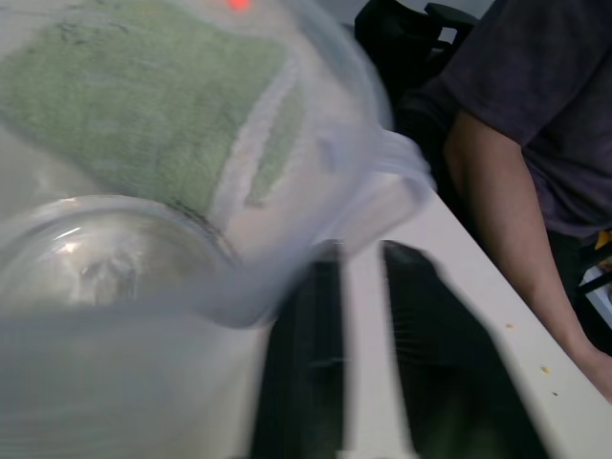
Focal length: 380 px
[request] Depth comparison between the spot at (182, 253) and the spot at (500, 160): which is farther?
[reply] The spot at (500, 160).
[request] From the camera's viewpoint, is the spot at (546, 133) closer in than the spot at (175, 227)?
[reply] No.
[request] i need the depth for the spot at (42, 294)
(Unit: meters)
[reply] 0.136 m.
